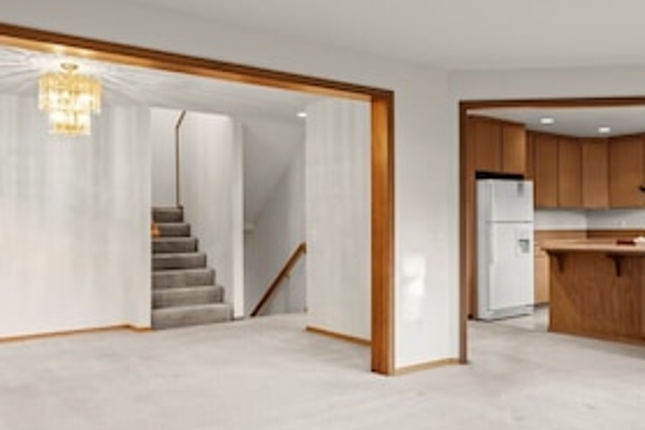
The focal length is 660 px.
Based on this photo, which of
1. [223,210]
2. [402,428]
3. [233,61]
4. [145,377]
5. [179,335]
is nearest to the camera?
[402,428]

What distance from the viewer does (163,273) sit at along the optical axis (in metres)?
8.74

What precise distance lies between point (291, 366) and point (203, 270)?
3.64m

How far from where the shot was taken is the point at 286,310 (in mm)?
10111

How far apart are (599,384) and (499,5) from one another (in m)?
2.72

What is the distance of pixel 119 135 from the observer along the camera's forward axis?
808 centimetres

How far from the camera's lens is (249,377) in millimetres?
5247

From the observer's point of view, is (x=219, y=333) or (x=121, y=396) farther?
(x=219, y=333)

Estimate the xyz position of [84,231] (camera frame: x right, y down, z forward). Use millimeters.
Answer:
(-2593, 195, 7958)

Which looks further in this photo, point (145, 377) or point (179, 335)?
point (179, 335)

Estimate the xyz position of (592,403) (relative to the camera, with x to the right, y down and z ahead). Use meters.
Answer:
(1.76, 1.22, 4.04)

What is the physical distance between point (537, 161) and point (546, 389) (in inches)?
189

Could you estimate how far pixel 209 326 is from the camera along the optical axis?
312 inches

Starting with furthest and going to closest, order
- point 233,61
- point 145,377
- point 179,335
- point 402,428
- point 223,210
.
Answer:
point 223,210, point 179,335, point 145,377, point 233,61, point 402,428

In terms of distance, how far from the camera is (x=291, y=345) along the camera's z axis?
658cm

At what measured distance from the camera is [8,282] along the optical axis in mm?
7478

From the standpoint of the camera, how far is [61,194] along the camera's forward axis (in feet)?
25.7

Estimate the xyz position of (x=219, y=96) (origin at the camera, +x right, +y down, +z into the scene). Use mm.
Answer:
(-1017, -1227, 7197)

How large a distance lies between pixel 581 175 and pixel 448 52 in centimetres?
492

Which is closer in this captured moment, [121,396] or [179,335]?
[121,396]

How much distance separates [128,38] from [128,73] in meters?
2.34

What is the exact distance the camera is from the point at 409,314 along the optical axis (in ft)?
17.4

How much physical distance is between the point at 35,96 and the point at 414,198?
14.4 ft
